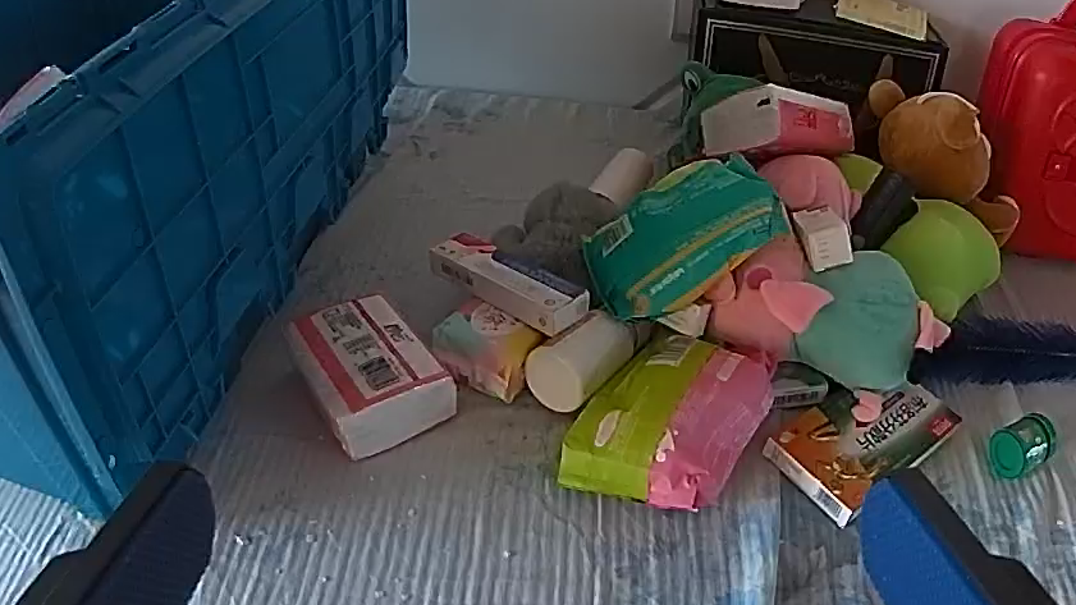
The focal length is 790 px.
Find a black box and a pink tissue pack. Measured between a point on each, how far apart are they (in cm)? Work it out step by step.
Black box: at (815, 45), depth ≈ 75.6 cm
Pink tissue pack: at (370, 377), depth ≈ 52.2 cm
Difference across the image ≈ 49.9 cm
Depth difference = 75.6 - 52.2 = 23.4 cm
Distance = sqrt(difference across the image^2 + depth difference^2) = sqrt(49.9^2 + 23.4^2) = 55.1 cm
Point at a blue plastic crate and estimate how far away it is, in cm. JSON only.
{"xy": [175, 198], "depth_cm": 39.7}
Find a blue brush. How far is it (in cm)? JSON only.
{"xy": [1033, 352], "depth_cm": 56.9}
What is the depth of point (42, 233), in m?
0.29
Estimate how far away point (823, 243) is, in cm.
53.9
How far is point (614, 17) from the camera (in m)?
0.93
